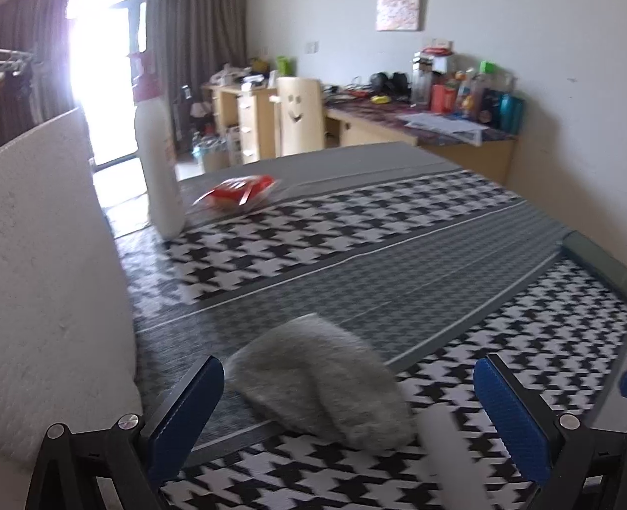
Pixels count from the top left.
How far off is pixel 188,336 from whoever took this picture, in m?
0.199 meters
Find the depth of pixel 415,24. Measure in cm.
105.0 centimeters
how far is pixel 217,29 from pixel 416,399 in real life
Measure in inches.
149.9 inches
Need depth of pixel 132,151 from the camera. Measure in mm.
3040 millimeters
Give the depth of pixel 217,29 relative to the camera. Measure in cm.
263.1 centimeters
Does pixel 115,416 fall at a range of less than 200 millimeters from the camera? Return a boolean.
true
